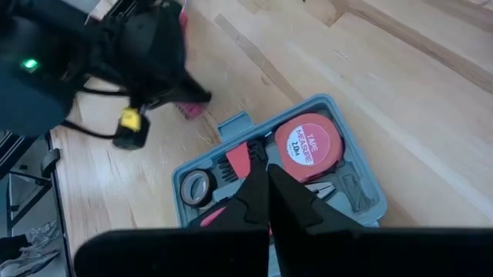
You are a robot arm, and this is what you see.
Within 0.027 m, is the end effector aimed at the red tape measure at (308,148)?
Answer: nope
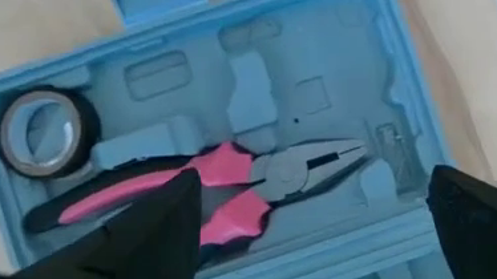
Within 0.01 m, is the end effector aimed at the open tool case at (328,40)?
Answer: nope
